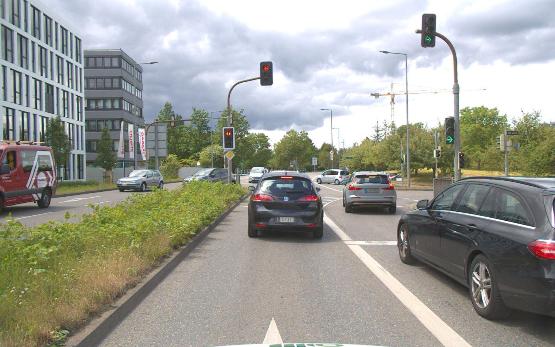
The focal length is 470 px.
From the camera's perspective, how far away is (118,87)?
78.4 meters

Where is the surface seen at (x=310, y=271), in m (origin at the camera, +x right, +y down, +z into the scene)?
(0.44, 1.48, 7.21)

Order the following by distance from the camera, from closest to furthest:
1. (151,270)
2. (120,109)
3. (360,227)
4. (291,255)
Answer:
(151,270) → (291,255) → (360,227) → (120,109)

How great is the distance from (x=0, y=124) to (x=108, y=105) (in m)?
38.3

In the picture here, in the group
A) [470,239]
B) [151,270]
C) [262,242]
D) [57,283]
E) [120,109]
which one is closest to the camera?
[57,283]

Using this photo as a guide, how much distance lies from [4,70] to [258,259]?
143 ft

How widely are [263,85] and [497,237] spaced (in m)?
19.8

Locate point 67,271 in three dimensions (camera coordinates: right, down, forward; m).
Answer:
(-2.45, 1.09, 5.33)

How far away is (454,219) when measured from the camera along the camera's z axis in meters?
6.11

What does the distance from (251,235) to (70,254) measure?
5052 millimetres

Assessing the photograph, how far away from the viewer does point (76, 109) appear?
57716 mm

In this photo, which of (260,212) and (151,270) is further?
(260,212)

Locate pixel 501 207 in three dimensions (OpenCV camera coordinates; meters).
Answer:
(2.41, 0.39, 5.12)

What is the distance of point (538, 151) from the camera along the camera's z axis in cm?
4841

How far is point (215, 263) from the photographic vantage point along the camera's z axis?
25.0 feet

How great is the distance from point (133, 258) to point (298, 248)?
4008mm

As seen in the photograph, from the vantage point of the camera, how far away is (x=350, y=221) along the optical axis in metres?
14.5

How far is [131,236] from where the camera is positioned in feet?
22.7

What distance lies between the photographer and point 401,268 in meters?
7.46

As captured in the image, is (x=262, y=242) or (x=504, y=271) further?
(x=262, y=242)

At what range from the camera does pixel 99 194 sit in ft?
92.1

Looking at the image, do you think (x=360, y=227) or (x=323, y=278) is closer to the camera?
(x=323, y=278)

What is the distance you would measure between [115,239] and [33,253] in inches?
64.7
